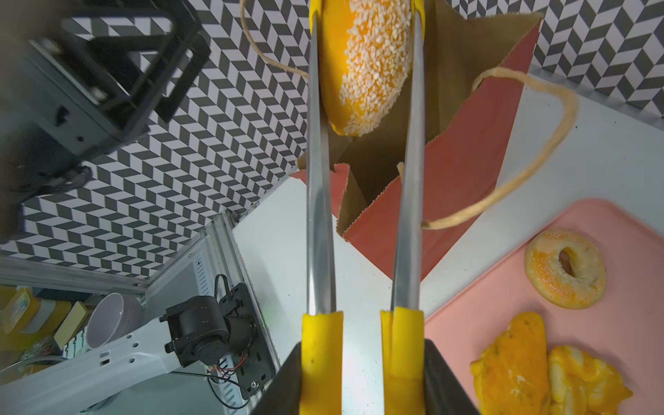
[INFO] pixel of the pink tray: (611, 222)
[INFO] proximity winner the surface at (245, 363) vs the sugared oval bun: the sugared oval bun
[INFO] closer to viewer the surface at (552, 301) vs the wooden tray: not in frame
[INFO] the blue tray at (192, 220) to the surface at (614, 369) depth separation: not in the image
